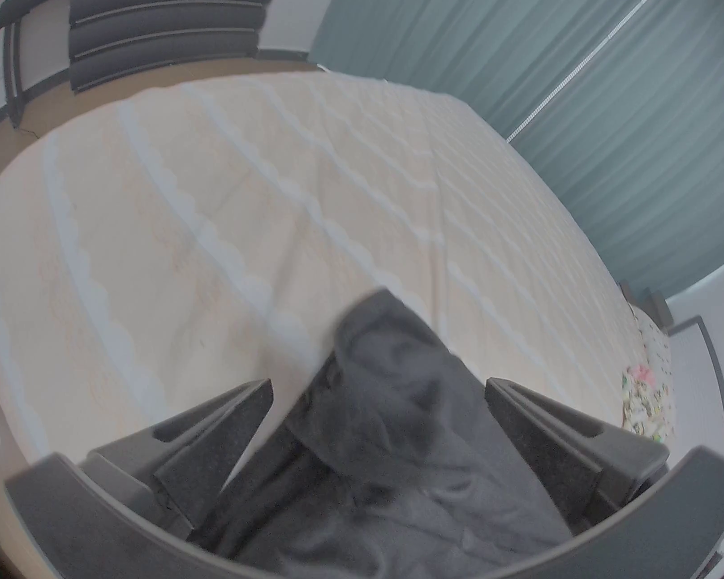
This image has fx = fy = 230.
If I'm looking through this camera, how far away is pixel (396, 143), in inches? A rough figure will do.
12
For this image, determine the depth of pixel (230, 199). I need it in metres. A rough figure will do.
0.15
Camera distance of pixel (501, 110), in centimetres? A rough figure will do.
97
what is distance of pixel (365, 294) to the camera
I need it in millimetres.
163
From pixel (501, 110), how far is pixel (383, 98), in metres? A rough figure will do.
1.17
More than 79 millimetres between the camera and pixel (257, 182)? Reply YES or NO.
YES
